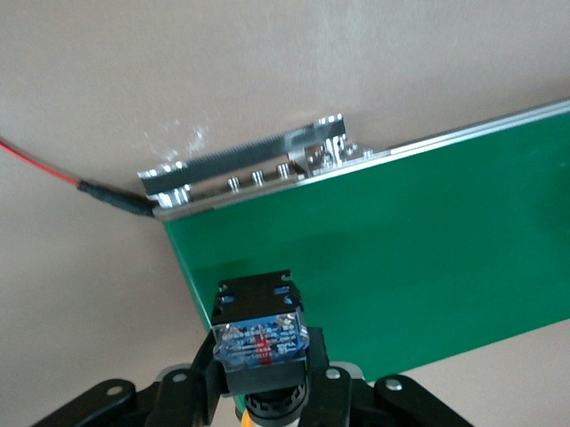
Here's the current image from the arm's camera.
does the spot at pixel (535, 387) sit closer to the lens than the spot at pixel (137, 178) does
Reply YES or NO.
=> NO
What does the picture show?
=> A black robot gripper is in front of a green conveyor belt with a toothed drive belt along its side, on a plain beige surface.
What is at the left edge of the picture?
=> It is a thin red wire that runs into a black sleeve.
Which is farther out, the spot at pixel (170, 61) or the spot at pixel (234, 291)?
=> spot at pixel (170, 61)
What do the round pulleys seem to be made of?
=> They seem to be made of shiny, silvery metal.
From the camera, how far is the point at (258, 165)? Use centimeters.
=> 20.2
